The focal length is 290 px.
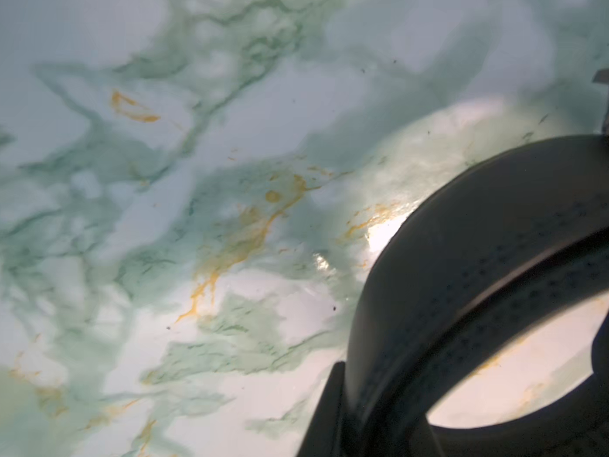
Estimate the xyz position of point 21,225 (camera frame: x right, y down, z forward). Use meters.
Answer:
(-0.087, -0.001, 0.112)

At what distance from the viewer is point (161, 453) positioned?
17.1 centimetres

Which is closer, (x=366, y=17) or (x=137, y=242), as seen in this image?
(x=366, y=17)

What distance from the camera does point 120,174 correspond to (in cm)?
10.3

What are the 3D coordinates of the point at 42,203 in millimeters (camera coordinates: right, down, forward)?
(-79, -8, 109)

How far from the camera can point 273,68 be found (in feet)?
0.284

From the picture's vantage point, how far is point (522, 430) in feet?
0.335

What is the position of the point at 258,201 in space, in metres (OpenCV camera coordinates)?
(-0.015, -0.009, 0.106)

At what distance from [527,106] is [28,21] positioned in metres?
0.144

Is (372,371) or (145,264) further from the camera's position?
(145,264)

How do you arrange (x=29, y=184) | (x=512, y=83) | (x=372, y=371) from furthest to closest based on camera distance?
(x=29, y=184) > (x=512, y=83) > (x=372, y=371)

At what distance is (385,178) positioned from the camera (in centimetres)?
10.0

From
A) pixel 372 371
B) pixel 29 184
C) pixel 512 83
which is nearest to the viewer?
pixel 372 371

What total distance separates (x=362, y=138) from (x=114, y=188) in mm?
80

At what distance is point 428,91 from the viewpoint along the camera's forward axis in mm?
86

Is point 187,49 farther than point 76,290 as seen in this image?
No

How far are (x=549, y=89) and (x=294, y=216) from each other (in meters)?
0.097

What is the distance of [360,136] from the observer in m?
0.094

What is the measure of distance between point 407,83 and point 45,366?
170 mm

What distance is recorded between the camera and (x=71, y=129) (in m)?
0.098

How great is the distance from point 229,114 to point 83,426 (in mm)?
152

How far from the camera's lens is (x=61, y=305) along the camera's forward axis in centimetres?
12.7

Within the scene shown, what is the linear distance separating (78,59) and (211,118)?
34mm
